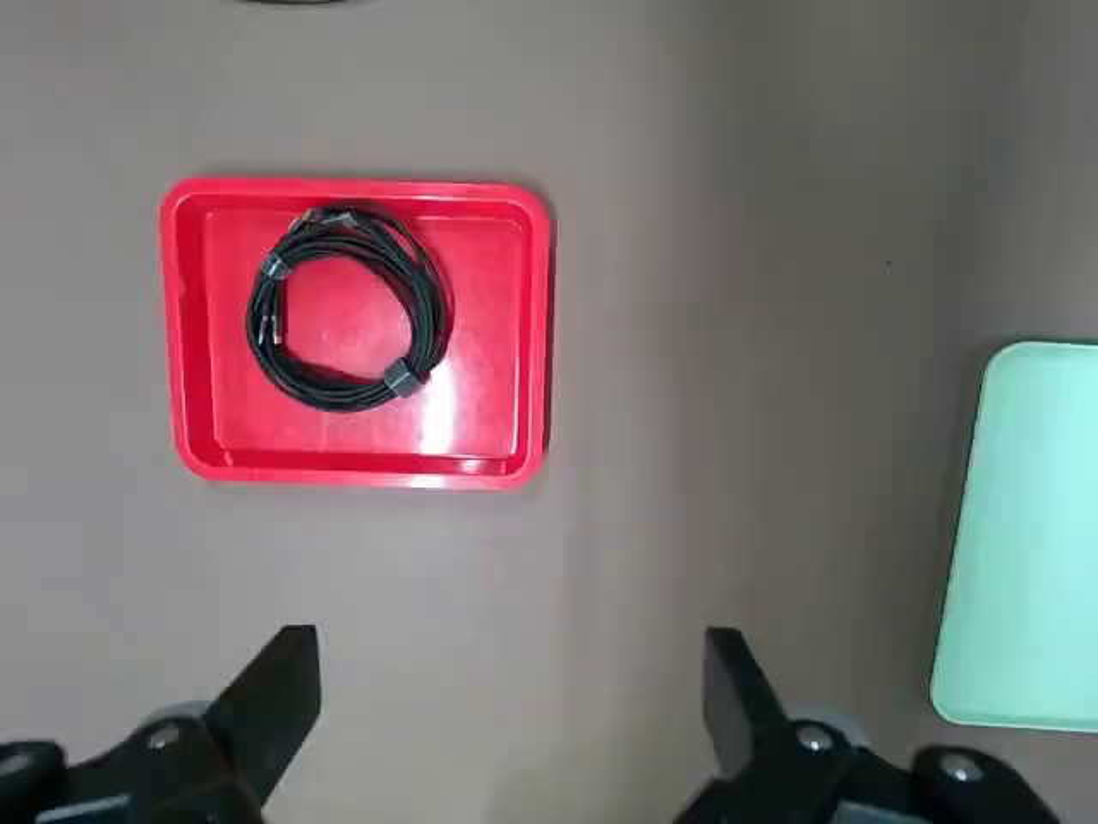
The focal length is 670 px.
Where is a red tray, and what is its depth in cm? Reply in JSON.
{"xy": [470, 433], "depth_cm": 62.0}
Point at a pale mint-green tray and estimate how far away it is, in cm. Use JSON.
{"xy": [1016, 661], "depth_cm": 64.9}
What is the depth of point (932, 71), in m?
0.562
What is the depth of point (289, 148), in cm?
57.8
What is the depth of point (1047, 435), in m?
0.612
